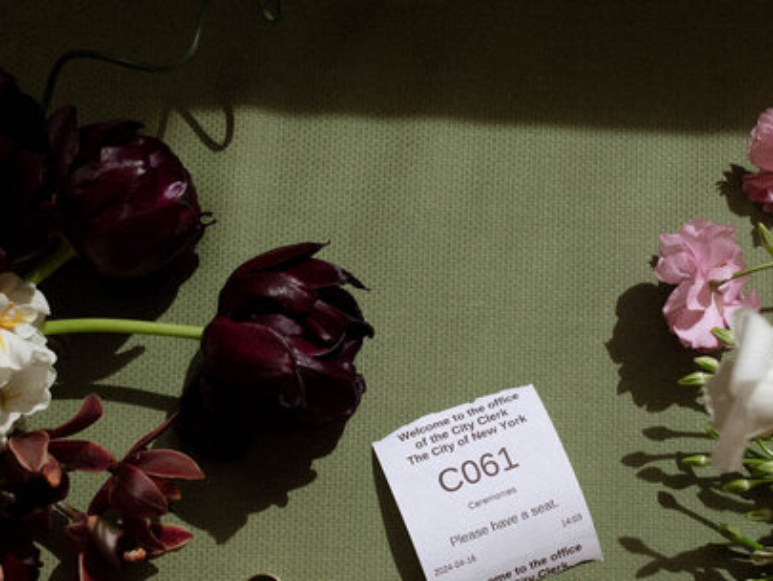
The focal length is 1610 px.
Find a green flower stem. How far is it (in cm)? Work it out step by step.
Location: (119, 327)
Edge pixels: (42, 325), (201, 329)
Size in pixels = √((201 - 42)² + (329 - 325)²) = 159 px
Physical size ≈ 5.6 cm
Distance = focal length · physical size / size in pixels = 1610 · 5.6 / 159 = 56.7 cm
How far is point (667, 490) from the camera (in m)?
0.60
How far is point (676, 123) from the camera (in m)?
0.63
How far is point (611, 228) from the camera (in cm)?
61.6
